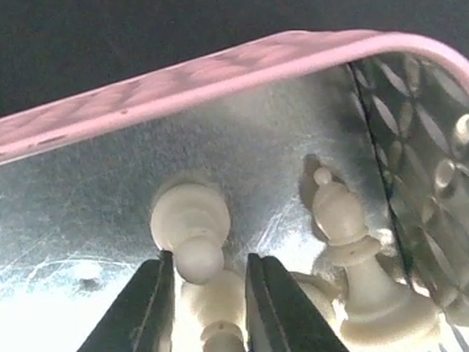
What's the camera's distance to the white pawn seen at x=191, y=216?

103mm

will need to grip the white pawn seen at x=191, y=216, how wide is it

16mm

